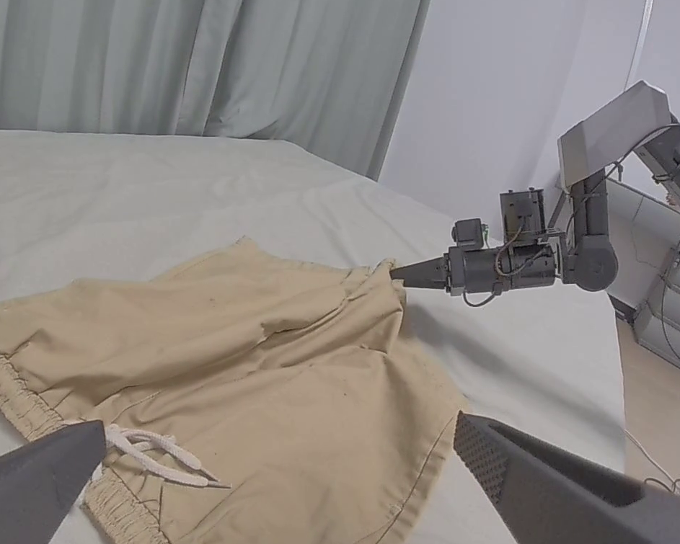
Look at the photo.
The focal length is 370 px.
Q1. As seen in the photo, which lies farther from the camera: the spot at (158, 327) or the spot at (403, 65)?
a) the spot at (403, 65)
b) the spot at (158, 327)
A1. a

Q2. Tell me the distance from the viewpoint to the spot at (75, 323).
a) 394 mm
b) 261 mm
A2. b

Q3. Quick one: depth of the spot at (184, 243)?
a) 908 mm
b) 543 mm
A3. b

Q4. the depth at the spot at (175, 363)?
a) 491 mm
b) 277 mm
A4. b

